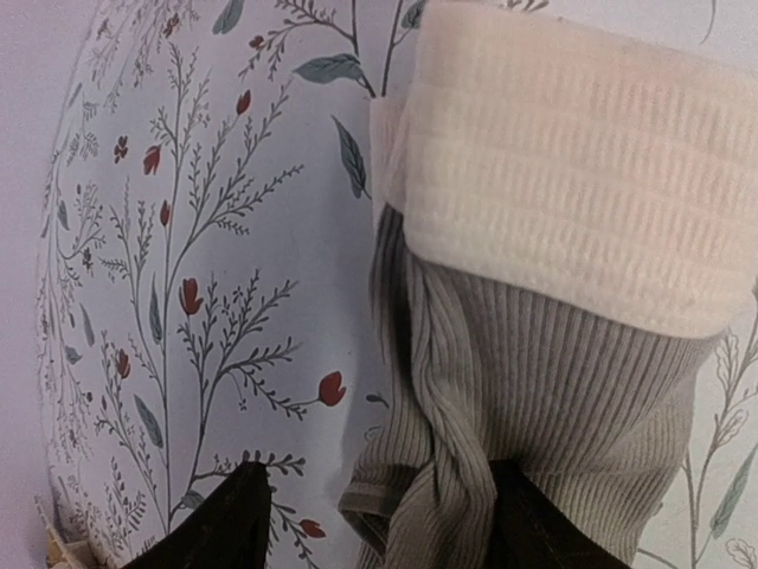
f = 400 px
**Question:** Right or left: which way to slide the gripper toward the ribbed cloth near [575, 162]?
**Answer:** Right

